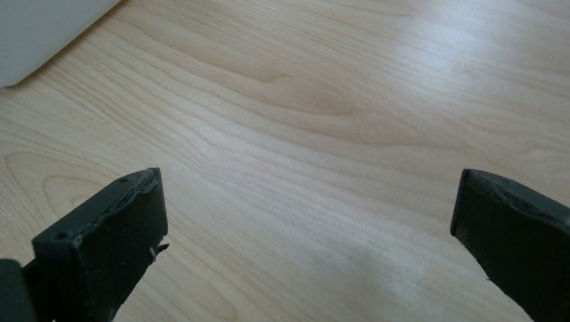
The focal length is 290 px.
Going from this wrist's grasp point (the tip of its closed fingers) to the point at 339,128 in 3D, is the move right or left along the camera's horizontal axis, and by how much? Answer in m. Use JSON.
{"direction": "right", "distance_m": 0.023}

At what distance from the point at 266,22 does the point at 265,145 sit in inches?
4.00

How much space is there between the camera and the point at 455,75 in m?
0.188

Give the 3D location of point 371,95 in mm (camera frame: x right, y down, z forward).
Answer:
(54, -40, 180)

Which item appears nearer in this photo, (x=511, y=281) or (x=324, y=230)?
(x=511, y=281)

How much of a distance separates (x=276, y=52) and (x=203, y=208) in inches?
4.47

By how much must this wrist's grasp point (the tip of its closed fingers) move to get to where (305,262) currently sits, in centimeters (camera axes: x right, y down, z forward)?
(0.1, 4.1, 2.5)

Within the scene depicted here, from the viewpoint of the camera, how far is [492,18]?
21.3cm

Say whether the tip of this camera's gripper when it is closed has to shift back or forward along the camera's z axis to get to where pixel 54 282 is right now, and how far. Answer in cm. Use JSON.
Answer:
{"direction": "back", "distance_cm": 5.7}

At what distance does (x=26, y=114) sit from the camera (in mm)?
173

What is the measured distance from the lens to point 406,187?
15.4 cm

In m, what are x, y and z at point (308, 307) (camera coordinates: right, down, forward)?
(0.011, 0.065, 0.129)

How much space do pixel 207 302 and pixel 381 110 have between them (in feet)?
0.457

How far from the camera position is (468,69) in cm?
19.1

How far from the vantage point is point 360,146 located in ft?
0.540

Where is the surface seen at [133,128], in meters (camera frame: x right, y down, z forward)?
(-0.088, -0.019, 0.169)

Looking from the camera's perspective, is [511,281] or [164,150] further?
[164,150]

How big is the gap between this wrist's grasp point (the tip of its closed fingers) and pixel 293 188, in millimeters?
42

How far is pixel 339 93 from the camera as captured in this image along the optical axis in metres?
0.181

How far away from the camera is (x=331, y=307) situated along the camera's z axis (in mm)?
129

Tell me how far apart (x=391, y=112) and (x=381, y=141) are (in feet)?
0.074

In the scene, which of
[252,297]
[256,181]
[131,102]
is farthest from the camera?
[131,102]

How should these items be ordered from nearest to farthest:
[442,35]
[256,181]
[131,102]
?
[256,181] < [131,102] < [442,35]

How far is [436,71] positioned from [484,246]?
14.6 cm

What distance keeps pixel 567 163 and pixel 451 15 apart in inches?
4.95

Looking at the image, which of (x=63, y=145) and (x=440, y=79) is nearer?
(x=63, y=145)

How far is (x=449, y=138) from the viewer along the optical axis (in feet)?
0.549
